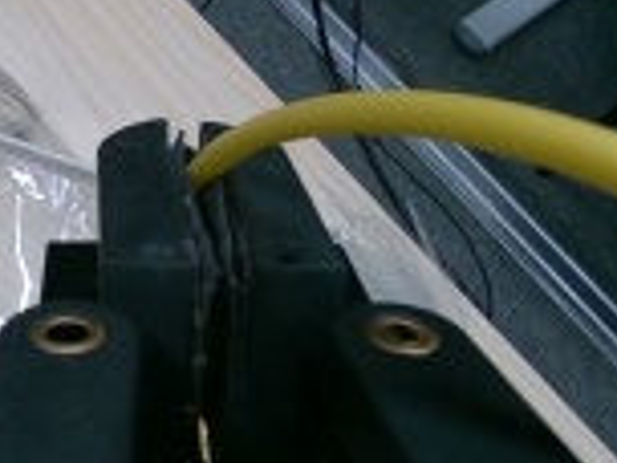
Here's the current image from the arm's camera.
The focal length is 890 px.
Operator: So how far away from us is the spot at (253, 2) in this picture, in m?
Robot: 1.463 m
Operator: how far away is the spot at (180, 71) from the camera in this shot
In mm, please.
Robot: 602 mm
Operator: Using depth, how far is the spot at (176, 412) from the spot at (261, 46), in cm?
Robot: 138.8 cm
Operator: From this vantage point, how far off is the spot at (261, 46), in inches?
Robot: 56.4 in
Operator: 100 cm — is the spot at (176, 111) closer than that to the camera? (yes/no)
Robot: Yes
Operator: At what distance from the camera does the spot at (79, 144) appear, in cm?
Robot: 55.0 cm
